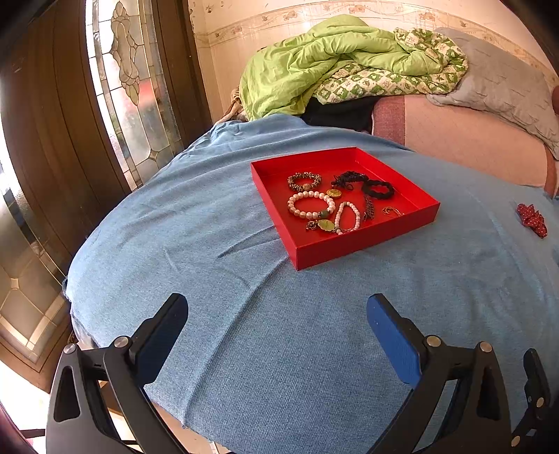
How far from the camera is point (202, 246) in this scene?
0.896 feet

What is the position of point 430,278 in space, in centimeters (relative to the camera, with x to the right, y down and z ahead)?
(17.4, 5.2, 19.7)

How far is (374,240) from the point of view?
0.24 metres

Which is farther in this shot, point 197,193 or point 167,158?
point 167,158

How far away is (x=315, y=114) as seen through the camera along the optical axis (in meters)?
0.63

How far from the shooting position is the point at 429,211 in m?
0.25

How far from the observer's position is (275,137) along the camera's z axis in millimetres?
529

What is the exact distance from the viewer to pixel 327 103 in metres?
0.60

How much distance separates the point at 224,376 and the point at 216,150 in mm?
537

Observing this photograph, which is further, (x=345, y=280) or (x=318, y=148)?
(x=318, y=148)

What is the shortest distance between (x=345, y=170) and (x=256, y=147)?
222mm

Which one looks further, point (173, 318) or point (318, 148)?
point (318, 148)

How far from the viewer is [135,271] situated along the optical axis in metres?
0.25

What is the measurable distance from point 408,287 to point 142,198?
1.591 ft

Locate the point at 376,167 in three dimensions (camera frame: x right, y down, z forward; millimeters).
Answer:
(192, -128, 372)

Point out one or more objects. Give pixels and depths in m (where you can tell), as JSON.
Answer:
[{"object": "pearl bracelet", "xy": [310, 205]}, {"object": "red dotted scrunchie", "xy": [531, 219]}, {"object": "brown beaded bracelet", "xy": [304, 181]}, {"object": "shallow red tray", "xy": [363, 244], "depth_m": 0.238}, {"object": "stained-glass door", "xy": [132, 87]}, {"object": "blue cloth", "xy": [279, 349], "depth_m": 0.164}]

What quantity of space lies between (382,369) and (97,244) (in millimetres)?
468

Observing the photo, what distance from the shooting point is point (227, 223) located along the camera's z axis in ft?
1.00
